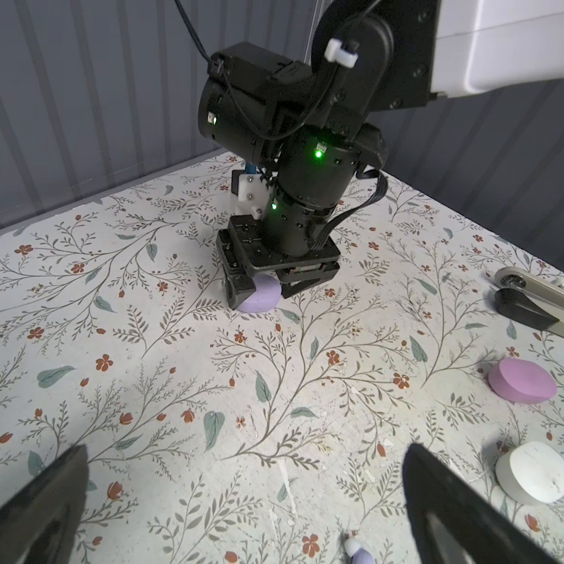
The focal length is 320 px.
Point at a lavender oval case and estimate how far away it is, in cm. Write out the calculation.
Position in the image: (520, 380)
Endpoints: (519, 402), (527, 360)
Size in the image = sqrt((527 - 519)^2 + (402 - 360)^2) = 43 px
Actual size ≈ 4.6 cm
Depth = focal length * actual size / size in the image = 320 * 4.6 / 43 = 34.2 cm
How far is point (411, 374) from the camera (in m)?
0.35
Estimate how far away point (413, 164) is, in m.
0.64
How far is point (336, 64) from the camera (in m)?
0.17
